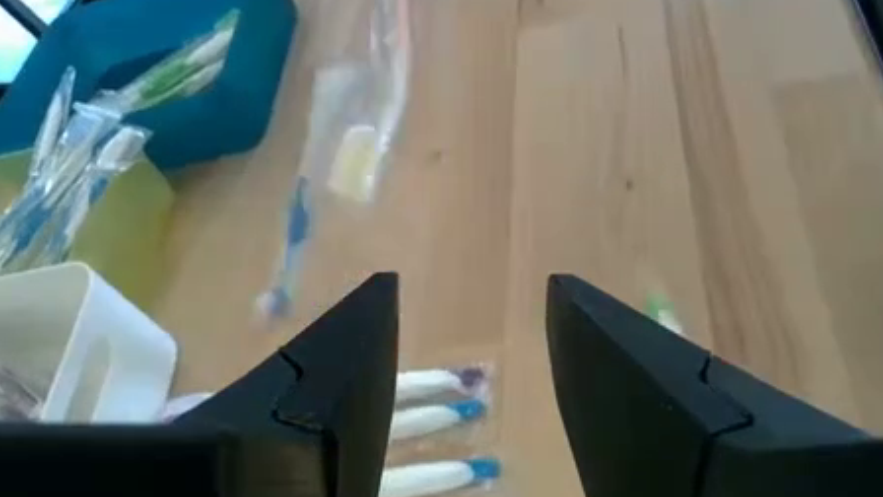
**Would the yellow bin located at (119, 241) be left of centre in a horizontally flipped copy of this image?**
no

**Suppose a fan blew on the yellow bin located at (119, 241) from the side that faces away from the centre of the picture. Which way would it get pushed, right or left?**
right

